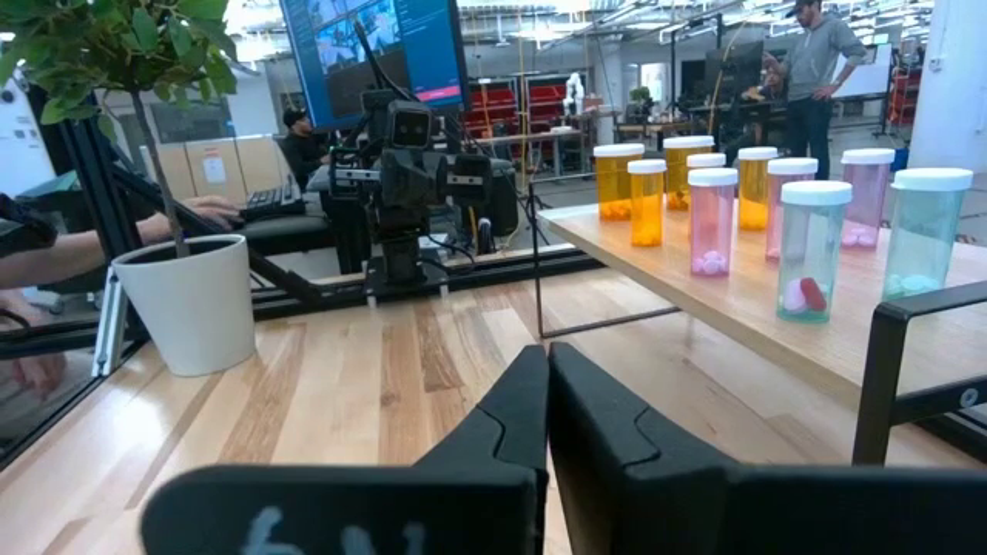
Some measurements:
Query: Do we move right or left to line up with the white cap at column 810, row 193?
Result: Aligning the TCP with the white cap at column 810, row 193 requires a shift to the right.
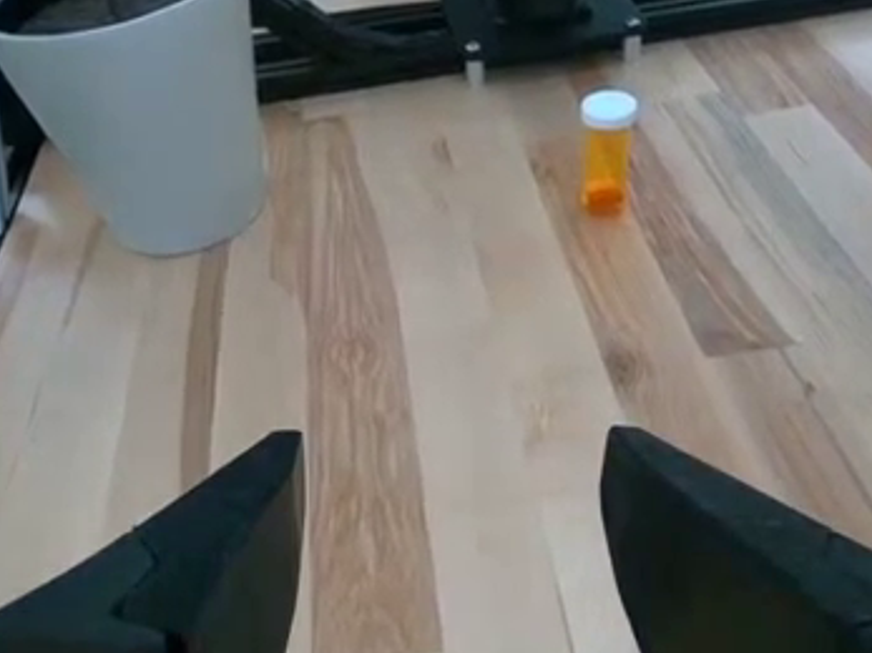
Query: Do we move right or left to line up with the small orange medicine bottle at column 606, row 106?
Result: Aligning the TCP with the small orange medicine bottle at column 606, row 106 requires a shift to the right.
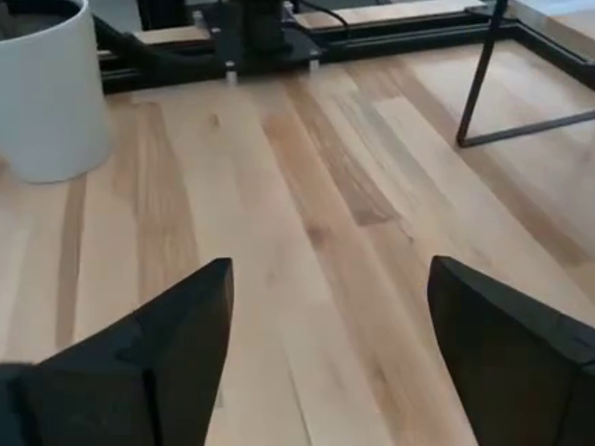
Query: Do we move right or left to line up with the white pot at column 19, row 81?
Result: Aligning the TCP with the white pot at column 19, row 81 requires a shift to the left.
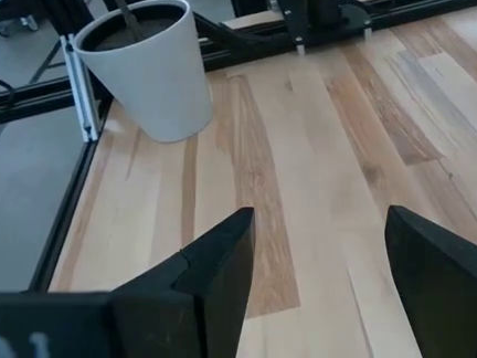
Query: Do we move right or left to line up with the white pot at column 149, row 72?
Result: Aligning the TCP with the white pot at column 149, row 72 requires a shift to the left.
